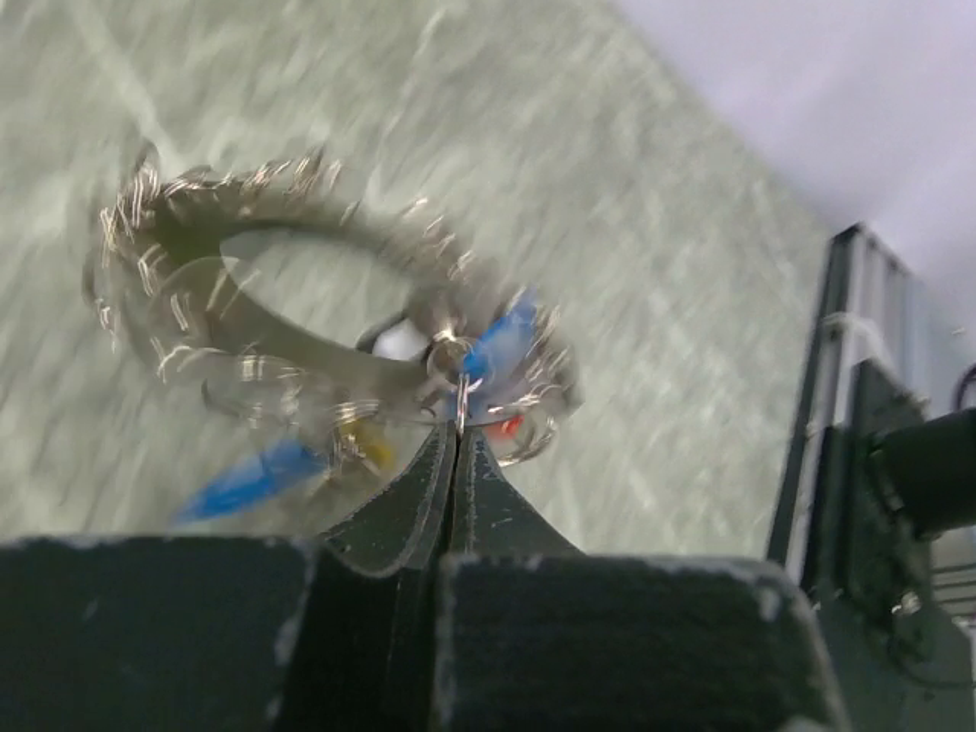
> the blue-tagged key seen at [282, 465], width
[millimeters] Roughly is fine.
14 mm.
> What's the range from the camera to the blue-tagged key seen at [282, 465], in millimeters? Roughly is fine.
192 mm.
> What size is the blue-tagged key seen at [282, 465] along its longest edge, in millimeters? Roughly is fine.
44 mm.
